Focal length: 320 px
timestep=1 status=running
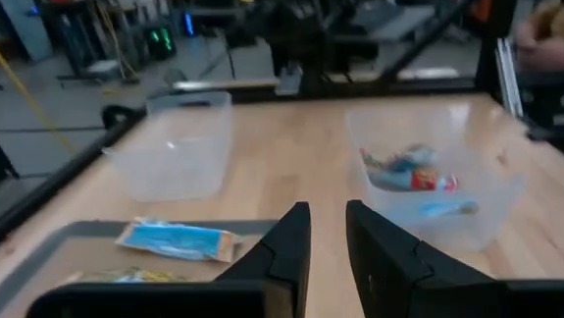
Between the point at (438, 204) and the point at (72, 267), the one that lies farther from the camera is the point at (72, 267).
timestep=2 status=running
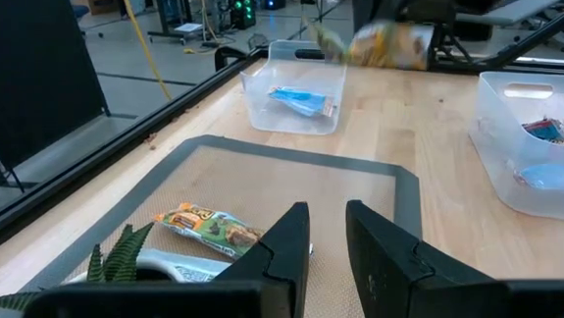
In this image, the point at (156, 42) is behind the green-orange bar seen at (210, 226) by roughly 3.996 meters.
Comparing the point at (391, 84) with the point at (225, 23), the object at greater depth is the point at (225, 23).
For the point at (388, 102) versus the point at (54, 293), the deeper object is the point at (388, 102).
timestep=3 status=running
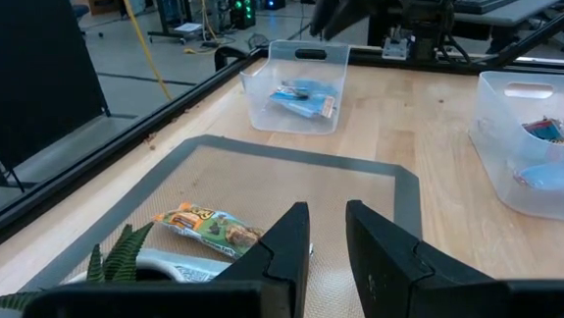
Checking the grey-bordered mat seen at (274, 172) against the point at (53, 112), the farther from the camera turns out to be the point at (53, 112).
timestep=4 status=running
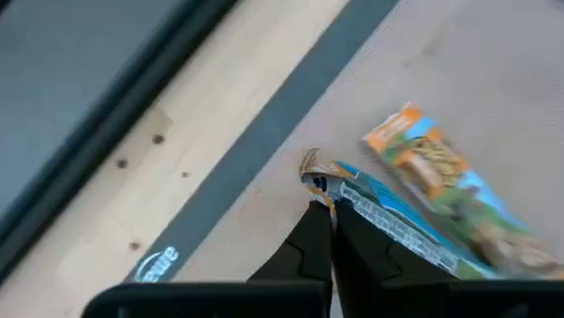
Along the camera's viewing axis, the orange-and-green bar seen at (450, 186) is 0.173 meters out.
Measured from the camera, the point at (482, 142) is 0.192 meters away.
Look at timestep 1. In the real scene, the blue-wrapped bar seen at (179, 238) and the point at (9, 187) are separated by 2.415 meters, point to point.
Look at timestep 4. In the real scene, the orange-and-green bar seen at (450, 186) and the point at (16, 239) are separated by 0.272 meters, point to point.
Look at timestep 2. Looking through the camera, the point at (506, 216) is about 0.296 meters away.
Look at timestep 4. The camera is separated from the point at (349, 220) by 0.087 meters.
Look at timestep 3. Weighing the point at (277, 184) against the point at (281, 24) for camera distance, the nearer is the point at (277, 184).
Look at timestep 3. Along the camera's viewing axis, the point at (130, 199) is 0.334 meters out.
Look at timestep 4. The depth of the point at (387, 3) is 0.202 meters.
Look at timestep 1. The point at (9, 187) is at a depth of 2.111 meters.
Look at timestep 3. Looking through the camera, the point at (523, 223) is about 0.288 meters away.
